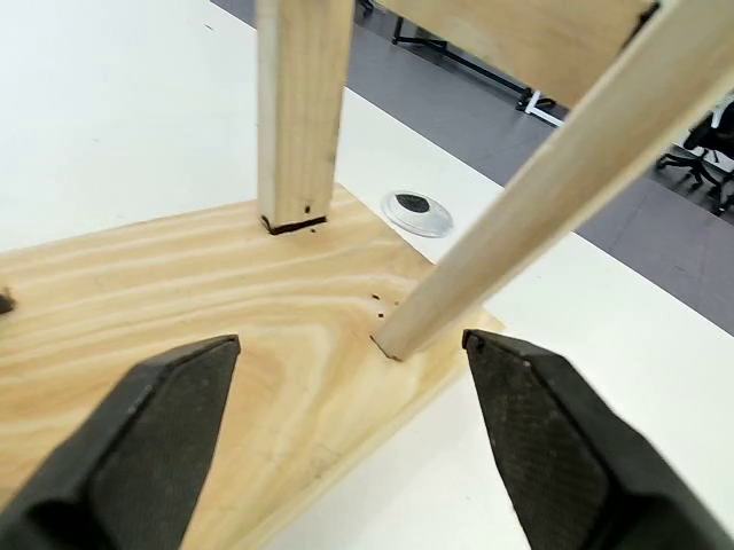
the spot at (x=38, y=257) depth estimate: 16 cm
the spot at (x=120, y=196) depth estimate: 20 cm
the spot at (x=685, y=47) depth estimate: 7 cm
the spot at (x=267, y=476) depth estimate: 12 cm
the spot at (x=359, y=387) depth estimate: 15 cm
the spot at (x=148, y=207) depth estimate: 20 cm
